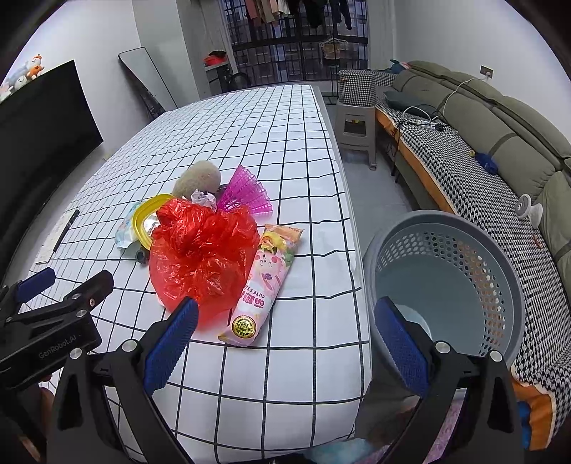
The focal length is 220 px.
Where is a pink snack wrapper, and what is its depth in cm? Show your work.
Pixel: (278, 242)
Endpoints: (247, 279), (278, 292)
Size in the image = sqrt((278 - 247)**2 + (292 - 279)**2) = 34 px
Real size ~ 3.0 cm
Distance = focal length * real size / size in the image = 220 * 3.0 / 34 = 19.4 cm
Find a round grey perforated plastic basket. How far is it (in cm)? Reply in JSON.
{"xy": [443, 271], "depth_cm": 32.3}
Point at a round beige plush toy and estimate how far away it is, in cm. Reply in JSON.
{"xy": [201, 176], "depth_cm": 25.4}
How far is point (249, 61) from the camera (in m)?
2.697
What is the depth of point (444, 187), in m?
0.752
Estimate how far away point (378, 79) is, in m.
1.998
